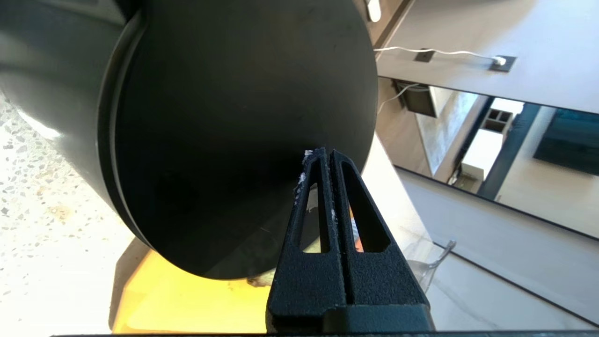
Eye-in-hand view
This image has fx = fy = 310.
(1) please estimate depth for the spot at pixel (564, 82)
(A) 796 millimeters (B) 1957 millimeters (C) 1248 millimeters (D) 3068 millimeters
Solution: C
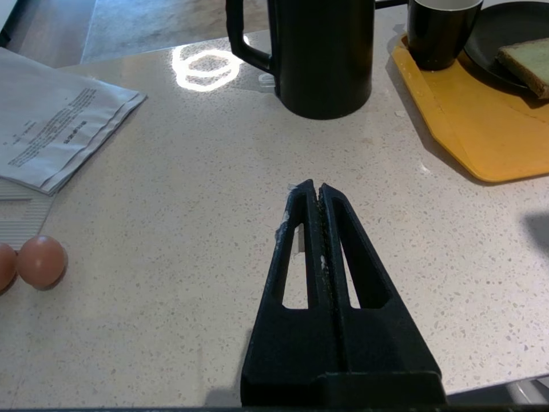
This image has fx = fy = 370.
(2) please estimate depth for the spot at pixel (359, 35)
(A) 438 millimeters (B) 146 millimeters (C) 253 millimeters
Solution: A
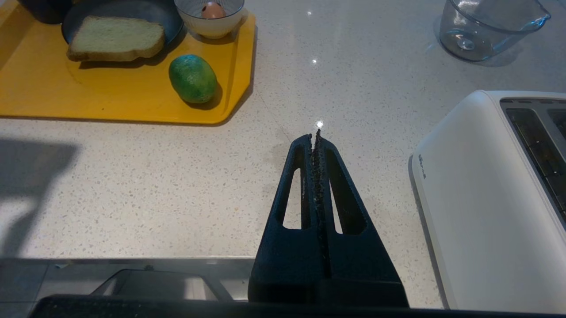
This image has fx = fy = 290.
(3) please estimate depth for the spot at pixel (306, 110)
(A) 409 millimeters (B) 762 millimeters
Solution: A
